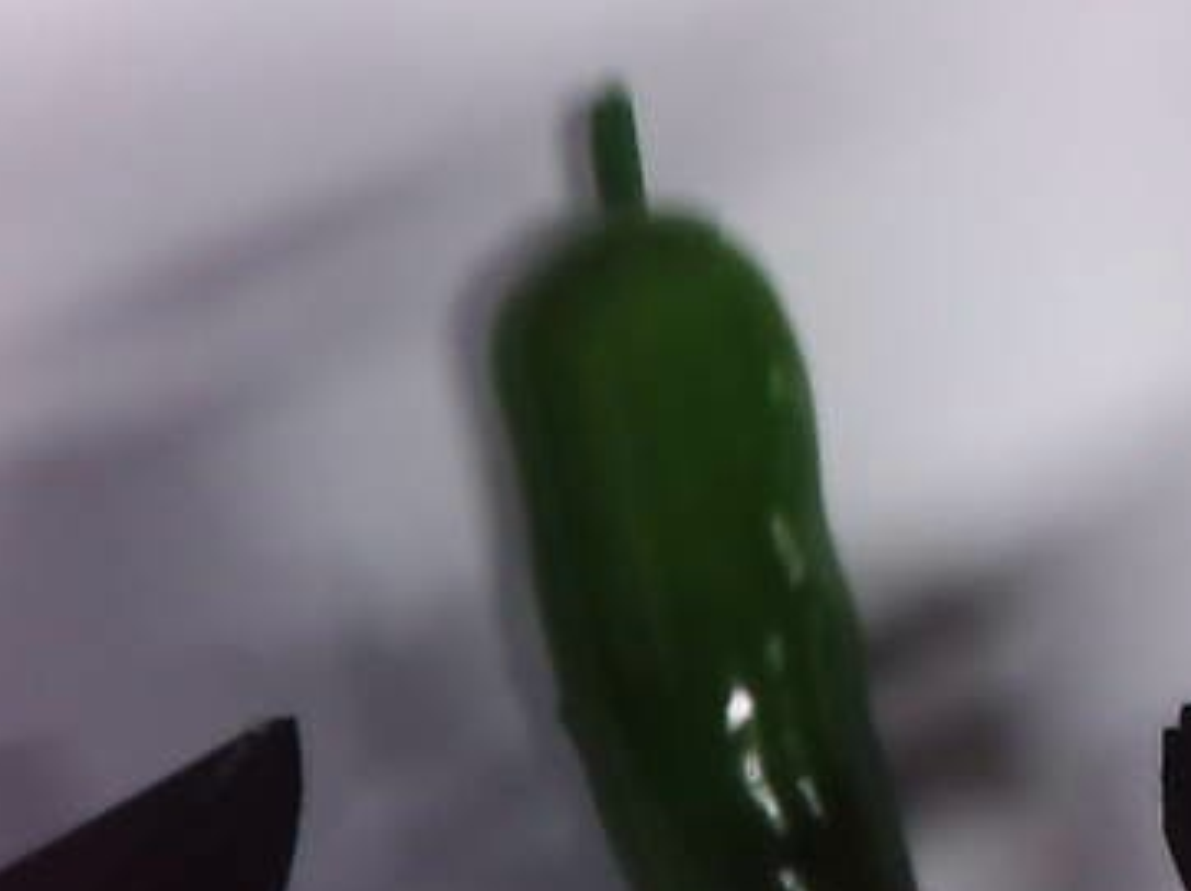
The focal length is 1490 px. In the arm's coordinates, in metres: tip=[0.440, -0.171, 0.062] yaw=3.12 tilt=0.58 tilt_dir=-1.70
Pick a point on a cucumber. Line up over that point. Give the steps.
Cucumber: pixel (715, 721)
Spot straight below the gripper: (725, 767)
Gap right in the picture ≈ -0.001 m
Gap up in the picture ≈ 0.004 m
Picture right, in the arm's axes = (cos(yaw), sin(yaw)) = (cos(3.12), sin(3.12)) = (-1.000, 0.022)
Picture up, in the arm's axes = (-sin(yaw), cos(yaw)) = (-0.022, -1.000)
Move = gap right · picture right + gap up · picture up = -0.001 · (-1.000, 0.022) + 0.004 · (-0.022, -1.000) = (0.001, -0.004) m
Goal = tip + move = (0.440, -0.171) + (0.001, -0.004) = (0.441, -0.175) m
Length of the move = √(0.001² + (-0.004)²) = 0.004 m
Already lined up (within 0.02 m)? 0.004 < 0.02, so yes
